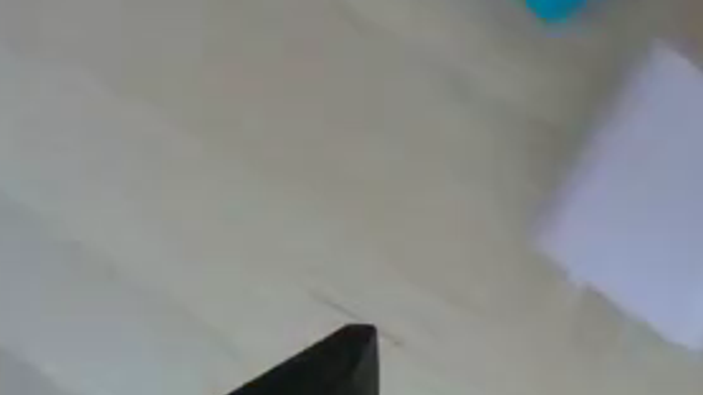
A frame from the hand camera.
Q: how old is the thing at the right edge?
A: Can't tell its age from a photo.
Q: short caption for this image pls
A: Blurry wrist-cam view of a pale surface
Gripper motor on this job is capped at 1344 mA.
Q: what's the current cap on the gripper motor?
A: The gripper motor is capped at 1344 mA.
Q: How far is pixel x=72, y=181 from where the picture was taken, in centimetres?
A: 24
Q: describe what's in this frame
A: A blurry view of a pale, light-brown surface with a whitish squarish item at the right, a bit of something bright blue at the top edge, and a dark pointed gripper tip at the bottom.
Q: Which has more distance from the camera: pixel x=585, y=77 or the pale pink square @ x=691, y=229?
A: pixel x=585, y=77
